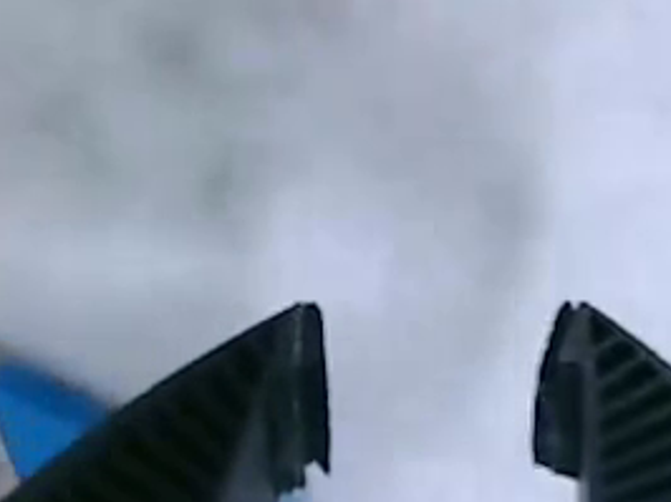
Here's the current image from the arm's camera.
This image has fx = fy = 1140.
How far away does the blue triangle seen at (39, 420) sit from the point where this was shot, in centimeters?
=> It's 14.3 centimeters away.
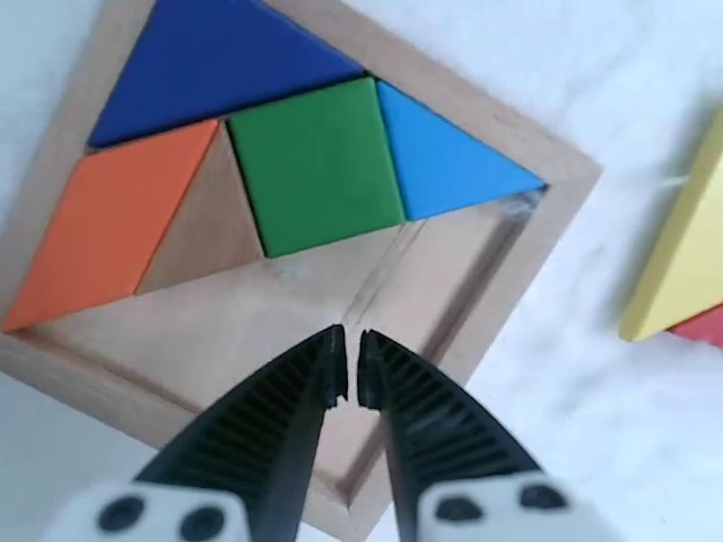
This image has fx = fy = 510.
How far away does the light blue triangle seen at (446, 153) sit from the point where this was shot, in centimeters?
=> It's 12.9 centimeters away.
